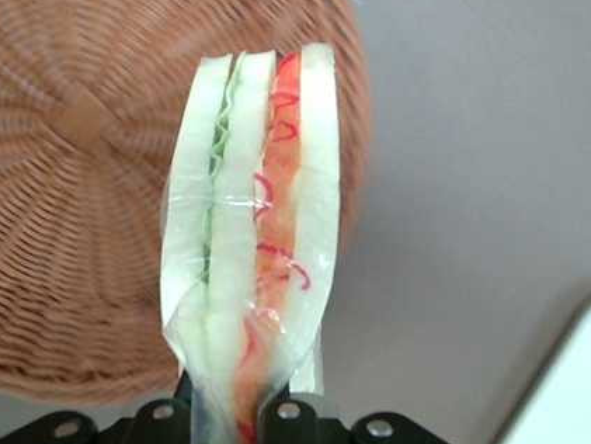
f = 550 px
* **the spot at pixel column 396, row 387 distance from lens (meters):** 0.357
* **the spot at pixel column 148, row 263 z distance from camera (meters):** 0.315
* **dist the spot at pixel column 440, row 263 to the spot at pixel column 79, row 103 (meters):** 0.228
